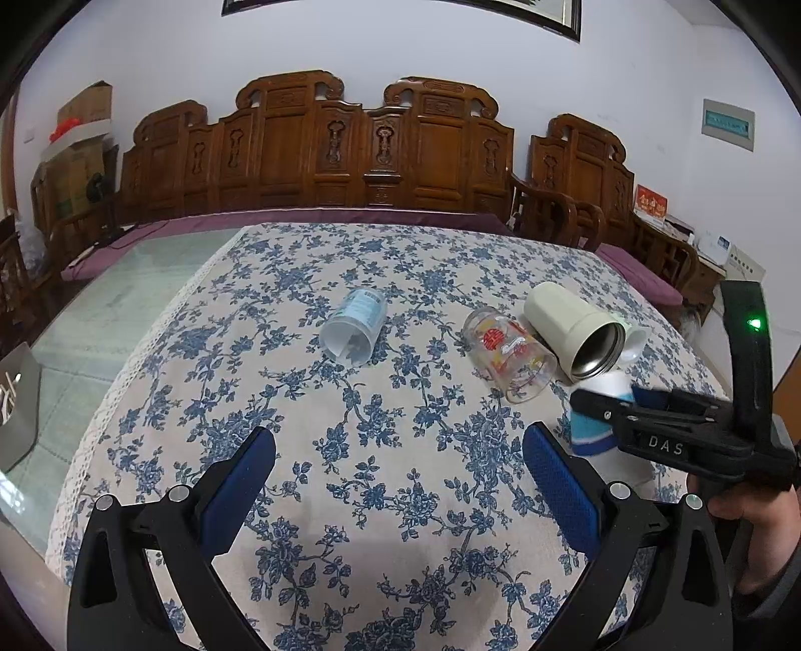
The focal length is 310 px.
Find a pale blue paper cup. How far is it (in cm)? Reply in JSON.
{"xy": [355, 325], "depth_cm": 30.2}
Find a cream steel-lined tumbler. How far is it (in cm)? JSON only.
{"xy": [575, 330], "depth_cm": 30.1}
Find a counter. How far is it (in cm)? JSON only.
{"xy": [350, 450], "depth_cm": 24.7}
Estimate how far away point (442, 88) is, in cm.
102.7
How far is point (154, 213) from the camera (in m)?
1.143
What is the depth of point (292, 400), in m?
0.280
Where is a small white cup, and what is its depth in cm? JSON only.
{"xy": [635, 343], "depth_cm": 36.2}
